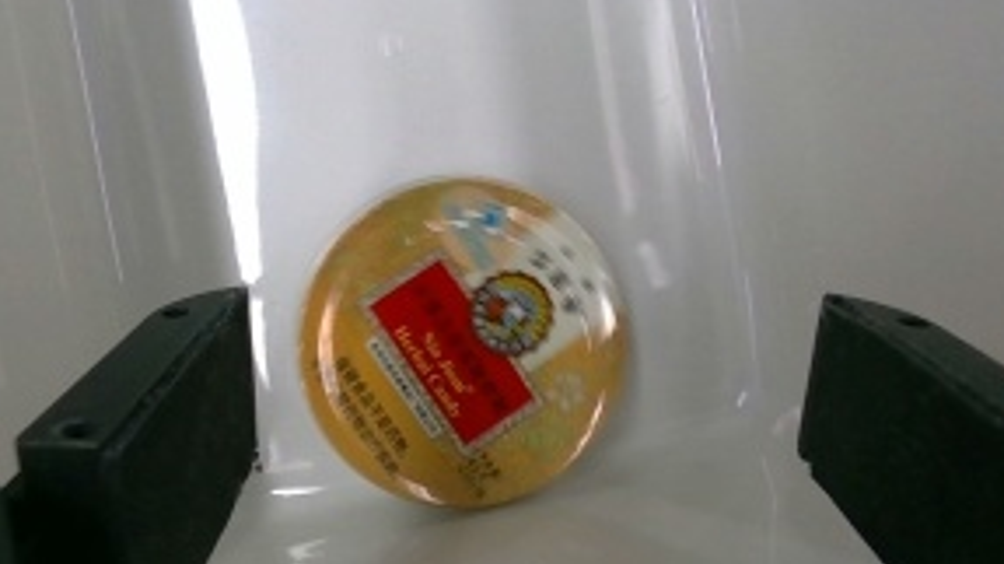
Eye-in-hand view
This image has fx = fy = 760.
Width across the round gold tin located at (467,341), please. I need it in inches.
Something like 3.2 inches.

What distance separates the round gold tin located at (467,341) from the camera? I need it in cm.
Depth: 19.1 centimeters.

